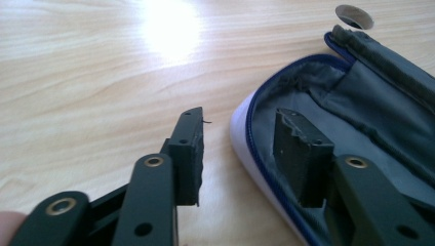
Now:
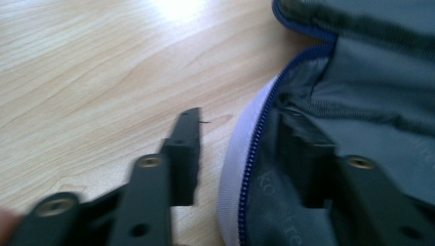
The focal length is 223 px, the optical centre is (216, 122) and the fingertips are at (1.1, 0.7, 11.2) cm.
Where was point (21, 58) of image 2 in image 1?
[3, 57]
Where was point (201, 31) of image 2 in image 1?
[177, 65]
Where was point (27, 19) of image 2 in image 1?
[18, 25]
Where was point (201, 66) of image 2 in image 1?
[170, 94]
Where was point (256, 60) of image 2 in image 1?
[219, 98]
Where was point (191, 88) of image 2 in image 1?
[157, 111]
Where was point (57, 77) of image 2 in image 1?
[35, 80]
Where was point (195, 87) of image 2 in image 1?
[161, 111]
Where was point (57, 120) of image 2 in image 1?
[23, 119]
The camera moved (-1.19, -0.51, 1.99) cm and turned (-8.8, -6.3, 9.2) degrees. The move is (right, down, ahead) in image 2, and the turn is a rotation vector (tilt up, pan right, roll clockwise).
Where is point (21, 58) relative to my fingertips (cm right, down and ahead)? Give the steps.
In image 1: (3, 57)
Lens distortion: small
With the camera's turn undone = (3, 57) rotated by (8.8, 6.3, -9.2) degrees = (28, 58)
Parallax in x = 28 - 21 = 7 px, too small to triangulate
Estimated depth ≈ 15.7 cm
Right of the camera ≈ -13.9 cm
Down from the camera ≈ -4.5 cm
Offset = (right, down, depth) - fingertips = (-13.9, -4.5, 15.7) - (1.1, 0.7, 11.2) = (-15.0, -5.2, 4.5) cm
Between the fingers? no
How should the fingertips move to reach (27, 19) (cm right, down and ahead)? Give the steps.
In image 1: (18, 25)
Lens distortion: small
With the camera's turn undone = (18, 25) rotated by (8.8, 6.3, -9.2) degrees = (32, 24)
Parallax in x = 32 - 27 = 5 px, too small to triangulate
Estimated depth ≈ 17.2 cm
Right of the camera = (x - centre x) · depth / focal length = (27 - 216) · 17.2 / 223 = -14.6 cm
Down from the camera = (y - centre y) · depth / focal length = (19 - 122) · 17.2 / 223 = -7.9 cm
Offset = (right, down, depth) - fingertips = (-14.6, -7.9, 17.2) - (1.1, 0.7, 11.2) = (-15.7, -8.6, 6.0) cm
Between the fingers? no
